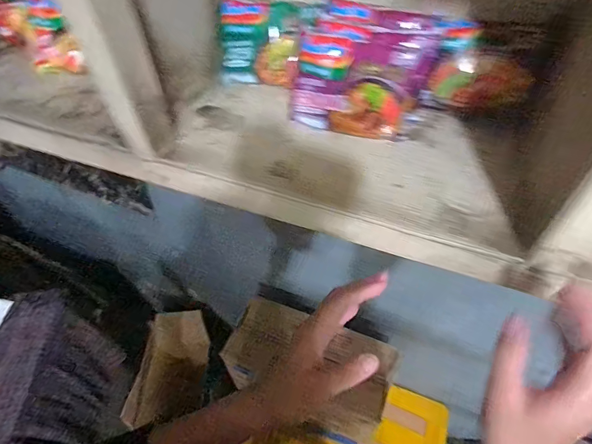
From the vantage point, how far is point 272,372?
104.4 centimetres

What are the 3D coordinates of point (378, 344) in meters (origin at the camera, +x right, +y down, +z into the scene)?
(0.225, 0.334, 0.992)

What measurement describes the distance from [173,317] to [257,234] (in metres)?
0.467

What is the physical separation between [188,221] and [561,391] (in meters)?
1.124

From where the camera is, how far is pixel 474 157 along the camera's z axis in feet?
1.242

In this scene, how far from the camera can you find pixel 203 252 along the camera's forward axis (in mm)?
1310

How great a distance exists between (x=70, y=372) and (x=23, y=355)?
0.135m

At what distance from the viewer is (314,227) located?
0.370 m

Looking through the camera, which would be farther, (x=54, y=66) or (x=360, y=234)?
(x=54, y=66)

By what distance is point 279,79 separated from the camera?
1.519 feet

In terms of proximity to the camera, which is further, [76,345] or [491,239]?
[76,345]

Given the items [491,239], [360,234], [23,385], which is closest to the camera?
[491,239]

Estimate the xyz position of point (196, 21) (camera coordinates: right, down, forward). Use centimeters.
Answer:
(-12.0, -24.2, 43.6)

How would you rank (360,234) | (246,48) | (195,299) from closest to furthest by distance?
1. (360,234)
2. (246,48)
3. (195,299)

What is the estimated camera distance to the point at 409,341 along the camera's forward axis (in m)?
0.963

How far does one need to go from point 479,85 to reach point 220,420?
1.023 meters

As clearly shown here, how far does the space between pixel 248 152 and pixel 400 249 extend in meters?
0.186

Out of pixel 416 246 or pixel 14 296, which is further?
pixel 14 296

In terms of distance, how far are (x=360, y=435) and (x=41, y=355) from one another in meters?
0.939

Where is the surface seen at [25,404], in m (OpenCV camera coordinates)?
(-0.583, 0.394, 0.804)

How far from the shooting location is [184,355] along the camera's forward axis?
143.6 centimetres

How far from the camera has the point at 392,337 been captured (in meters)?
0.986

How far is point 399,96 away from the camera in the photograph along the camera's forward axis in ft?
1.224
